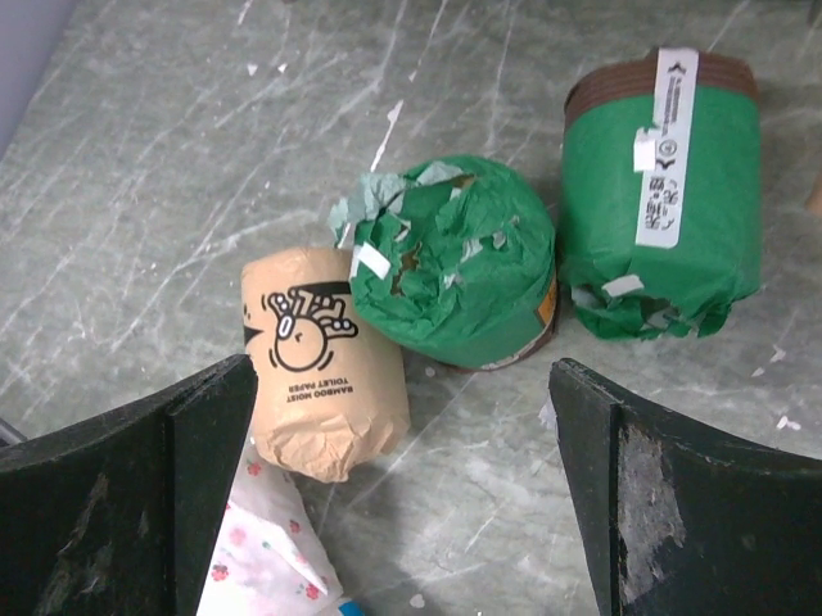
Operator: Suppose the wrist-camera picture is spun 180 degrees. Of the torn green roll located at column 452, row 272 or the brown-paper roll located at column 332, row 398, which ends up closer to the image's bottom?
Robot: the torn green roll
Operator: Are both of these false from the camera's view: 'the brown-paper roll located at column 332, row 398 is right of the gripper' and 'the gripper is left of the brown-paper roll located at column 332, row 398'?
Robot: yes
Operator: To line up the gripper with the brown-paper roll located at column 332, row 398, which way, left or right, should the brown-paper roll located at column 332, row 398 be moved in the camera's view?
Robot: right
